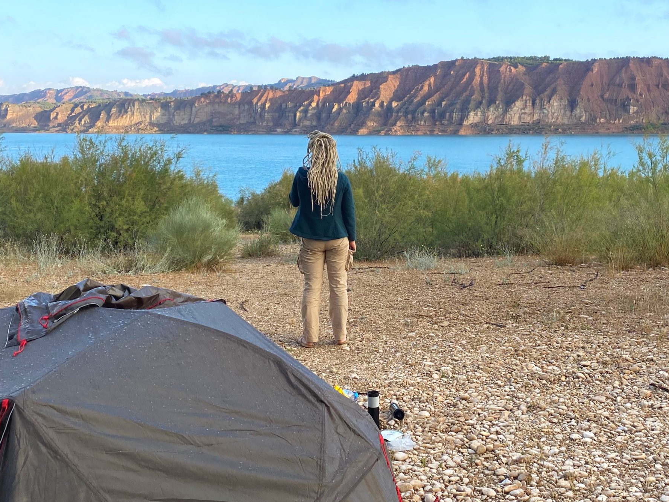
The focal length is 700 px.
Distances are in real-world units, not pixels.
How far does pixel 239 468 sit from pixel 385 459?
0.92 meters

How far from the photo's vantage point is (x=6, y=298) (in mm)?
9170

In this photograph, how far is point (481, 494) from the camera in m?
3.84

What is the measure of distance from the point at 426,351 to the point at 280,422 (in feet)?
12.3

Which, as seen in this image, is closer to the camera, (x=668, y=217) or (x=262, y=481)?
(x=262, y=481)

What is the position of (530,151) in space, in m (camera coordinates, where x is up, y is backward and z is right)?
(2.23, -15.35, 4.39)

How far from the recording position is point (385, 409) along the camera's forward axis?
510 cm

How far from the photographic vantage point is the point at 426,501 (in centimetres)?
379

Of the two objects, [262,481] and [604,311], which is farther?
[604,311]

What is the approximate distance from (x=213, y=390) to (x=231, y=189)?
31387mm

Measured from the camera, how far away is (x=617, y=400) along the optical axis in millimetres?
5120

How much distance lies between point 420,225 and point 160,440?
11.5m

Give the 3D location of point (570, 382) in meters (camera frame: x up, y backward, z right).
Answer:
(-1.04, -5.58, 1.88)

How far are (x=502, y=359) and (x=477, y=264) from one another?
5953 millimetres

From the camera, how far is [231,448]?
9.50 feet

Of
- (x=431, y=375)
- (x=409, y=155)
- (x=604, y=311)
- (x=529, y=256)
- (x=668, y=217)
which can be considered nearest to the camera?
(x=431, y=375)

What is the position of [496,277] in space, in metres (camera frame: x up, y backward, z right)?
(-0.39, -10.51, 2.45)

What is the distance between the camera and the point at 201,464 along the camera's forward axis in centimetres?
279

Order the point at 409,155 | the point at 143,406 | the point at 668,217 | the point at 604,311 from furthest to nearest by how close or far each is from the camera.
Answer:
the point at 409,155 > the point at 668,217 > the point at 604,311 > the point at 143,406

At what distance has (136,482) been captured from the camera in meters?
2.65

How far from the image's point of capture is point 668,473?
3.93m

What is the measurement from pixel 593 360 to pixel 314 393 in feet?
12.0

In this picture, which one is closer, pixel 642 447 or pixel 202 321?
pixel 202 321
